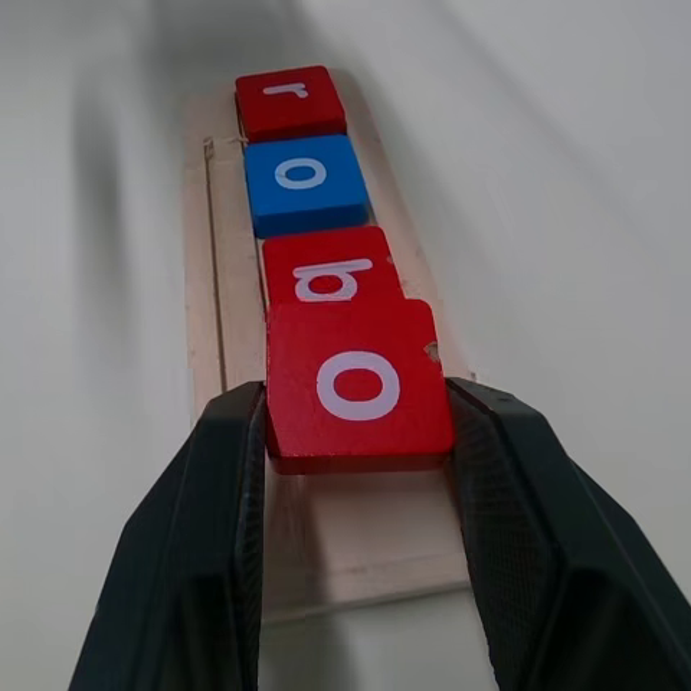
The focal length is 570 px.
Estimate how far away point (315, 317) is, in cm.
10.7
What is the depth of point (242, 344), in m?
0.130
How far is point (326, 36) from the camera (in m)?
0.218
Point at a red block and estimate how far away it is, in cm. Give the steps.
Pixel: (291, 104)
Edges: (239, 109), (339, 98)
Apparent size = √((339 − 239)² + (109 − 98)²) = 101 px
Real size ≈ 2.9 cm
Distance = focal length × real size ÷ apparent size = 570 × 2.9 ÷ 101 = 16.4 cm
